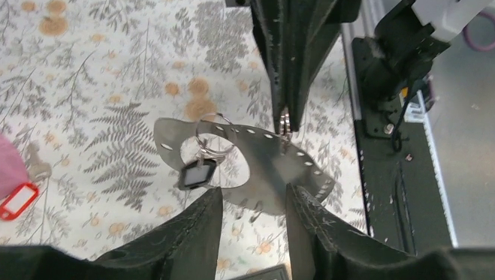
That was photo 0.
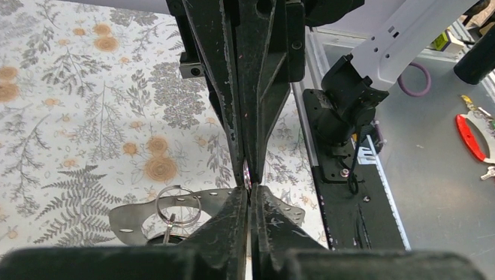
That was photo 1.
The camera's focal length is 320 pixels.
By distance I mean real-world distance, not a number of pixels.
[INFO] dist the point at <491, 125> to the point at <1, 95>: 36.4 inches
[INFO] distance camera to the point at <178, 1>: 6.1 inches
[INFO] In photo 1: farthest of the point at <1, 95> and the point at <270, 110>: the point at <1, 95>
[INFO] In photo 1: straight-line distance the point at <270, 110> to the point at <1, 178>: 16.2 inches
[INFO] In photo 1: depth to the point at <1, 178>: 16.4 inches
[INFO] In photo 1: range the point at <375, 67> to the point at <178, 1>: 13.3 inches
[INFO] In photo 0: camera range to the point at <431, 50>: 16.3 inches
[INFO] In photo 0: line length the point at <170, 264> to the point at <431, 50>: 17.9 inches
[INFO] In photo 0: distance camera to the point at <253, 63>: 20.7 inches
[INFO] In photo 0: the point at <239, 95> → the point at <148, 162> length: 6.6 inches
